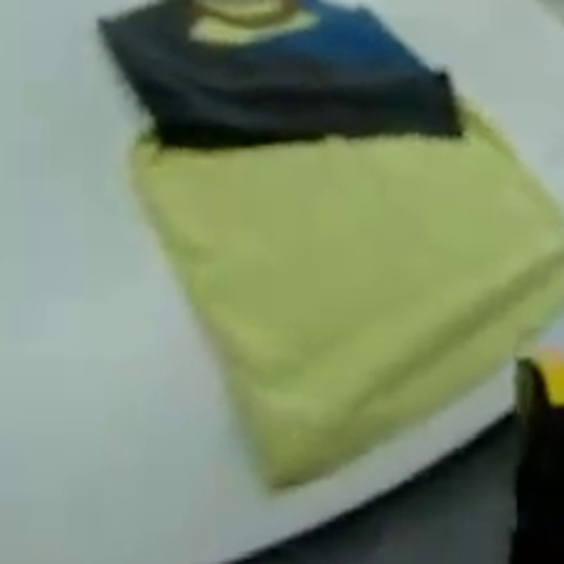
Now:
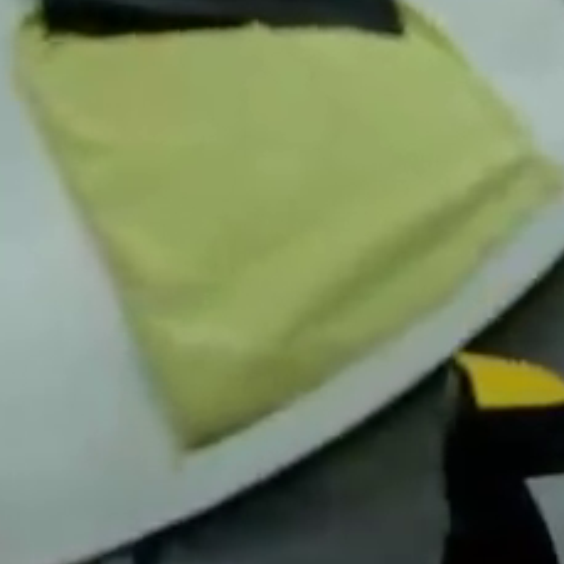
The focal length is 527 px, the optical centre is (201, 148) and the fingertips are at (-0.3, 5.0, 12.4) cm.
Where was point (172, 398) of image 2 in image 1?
[264, 450]
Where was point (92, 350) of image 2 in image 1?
[195, 412]
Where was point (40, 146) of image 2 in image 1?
[161, 253]
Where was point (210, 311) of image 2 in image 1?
[296, 384]
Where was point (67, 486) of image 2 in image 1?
[174, 519]
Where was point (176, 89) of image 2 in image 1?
[269, 200]
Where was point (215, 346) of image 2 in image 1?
[299, 410]
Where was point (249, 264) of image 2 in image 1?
[328, 347]
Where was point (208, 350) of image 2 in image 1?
[294, 414]
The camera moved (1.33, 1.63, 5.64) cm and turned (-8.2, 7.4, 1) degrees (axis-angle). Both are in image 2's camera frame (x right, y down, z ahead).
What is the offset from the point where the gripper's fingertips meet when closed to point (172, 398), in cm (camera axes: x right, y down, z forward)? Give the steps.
Same point in image 1: (264, 450)
Lens distortion: too large to triangulate
Estimated depth ≈ 19.1 cm
Right of the camera ≈ -1.1 cm
Down from the camera ≈ 9.9 cm
From the fingertips = (right, down, depth) - fingertips = (-1.1, 9.9, 19.1) - (-0.3, 5.0, 12.4) = (-0.8, 4.9, 6.7) cm
Would closing now pinch that exact spot? no
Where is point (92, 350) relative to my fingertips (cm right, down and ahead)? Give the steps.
Same point in image 1: (195, 412)
Lens distortion: too large to triangulate
Estimated depth ≈ 19.7 cm
Right of the camera ≈ -4.4 cm
Down from the camera ≈ 8.1 cm
From the fingertips = (right, down, depth) - fingertips = (-4.4, 8.1, 19.7) - (-0.3, 5.0, 12.4) = (-4.1, 3.1, 7.3) cm
Would closing now pinch that exact spot? no
